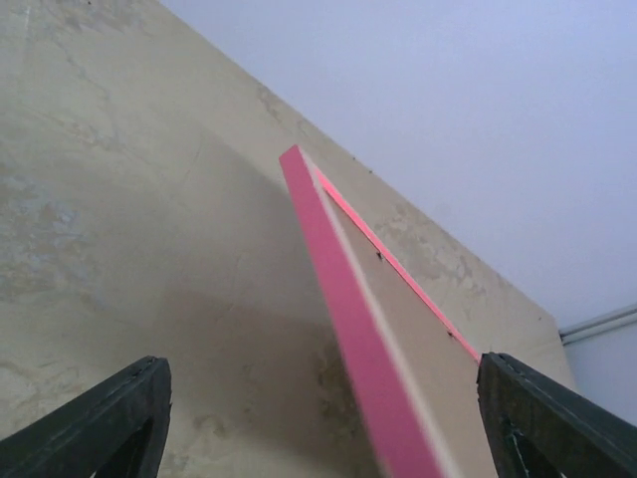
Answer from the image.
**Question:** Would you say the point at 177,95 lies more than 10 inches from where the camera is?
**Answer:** yes

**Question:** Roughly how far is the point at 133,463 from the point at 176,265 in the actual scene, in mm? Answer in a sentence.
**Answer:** The direct distance between the point at 133,463 and the point at 176,265 works out to 287 millimetres.

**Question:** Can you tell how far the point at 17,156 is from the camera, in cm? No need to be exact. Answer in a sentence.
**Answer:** Along the camera's viewing axis, the point at 17,156 is 31 centimetres out.

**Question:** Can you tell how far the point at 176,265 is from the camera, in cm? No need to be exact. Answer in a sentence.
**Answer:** The point at 176,265 has a depth from the camera of 35 centimetres.

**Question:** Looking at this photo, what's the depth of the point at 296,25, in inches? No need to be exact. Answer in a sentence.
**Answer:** In this image, the depth of the point at 296,25 is roughly 21 inches.

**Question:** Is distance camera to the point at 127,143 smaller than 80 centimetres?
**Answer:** yes

